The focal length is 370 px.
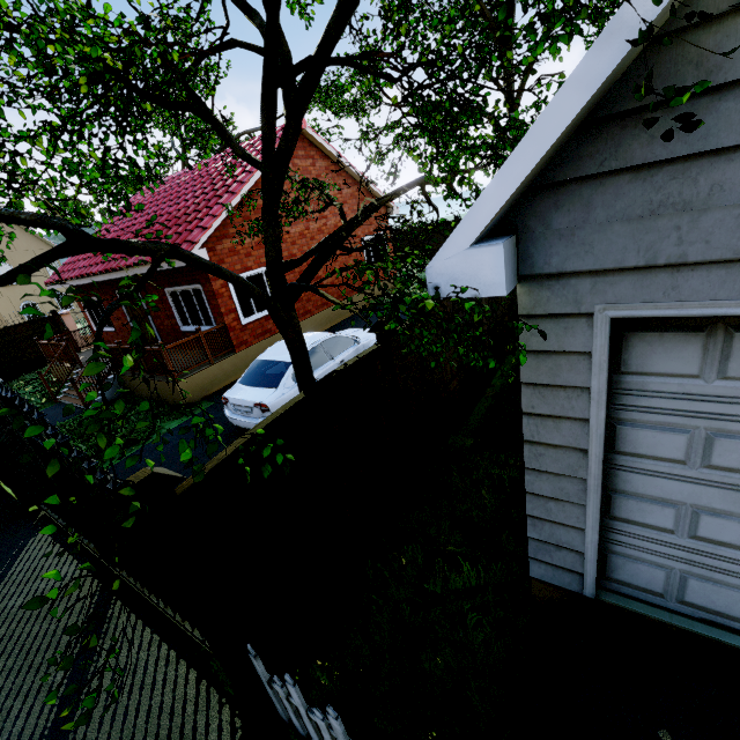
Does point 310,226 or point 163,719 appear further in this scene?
point 310,226

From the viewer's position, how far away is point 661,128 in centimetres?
174

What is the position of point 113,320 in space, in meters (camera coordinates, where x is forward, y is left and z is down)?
(14.71, 10.18, -1.95)

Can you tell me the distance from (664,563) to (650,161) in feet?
9.18

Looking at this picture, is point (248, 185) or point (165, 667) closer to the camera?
point (165, 667)

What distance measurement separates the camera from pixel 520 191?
2070 mm

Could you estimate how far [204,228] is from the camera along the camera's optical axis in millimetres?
9766

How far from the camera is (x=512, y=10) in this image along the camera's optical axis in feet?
41.2

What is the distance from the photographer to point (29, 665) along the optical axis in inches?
165

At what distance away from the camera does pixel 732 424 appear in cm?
219

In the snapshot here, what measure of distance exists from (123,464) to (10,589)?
278cm

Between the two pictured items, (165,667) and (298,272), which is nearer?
(165,667)

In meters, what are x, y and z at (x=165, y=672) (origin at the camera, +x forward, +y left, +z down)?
(3.83, 2.11, 3.13)

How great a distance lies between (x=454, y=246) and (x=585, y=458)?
176cm

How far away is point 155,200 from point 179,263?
23.2 feet

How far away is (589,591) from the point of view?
3102 millimetres

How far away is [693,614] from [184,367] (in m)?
10.4

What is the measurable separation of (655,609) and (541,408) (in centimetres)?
196

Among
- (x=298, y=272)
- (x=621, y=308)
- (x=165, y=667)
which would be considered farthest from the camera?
(x=298, y=272)

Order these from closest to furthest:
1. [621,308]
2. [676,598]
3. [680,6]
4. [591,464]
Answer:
[680,6] < [621,308] < [591,464] < [676,598]

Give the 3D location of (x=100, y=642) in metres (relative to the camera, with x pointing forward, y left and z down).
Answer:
(4.29, 3.13, 3.15)

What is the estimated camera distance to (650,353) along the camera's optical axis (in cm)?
225

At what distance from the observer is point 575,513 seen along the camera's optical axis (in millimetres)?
2867
